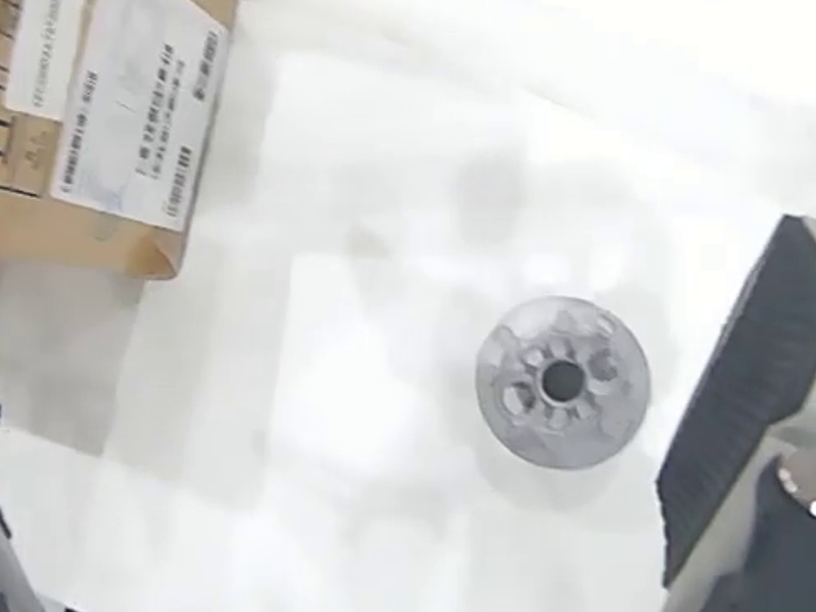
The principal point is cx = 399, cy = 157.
how far is the metal disc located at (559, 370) from the camera along each axis (x right, y up, z backward)? give three numbers in cm.
(6.1, -5.8, -27.5)

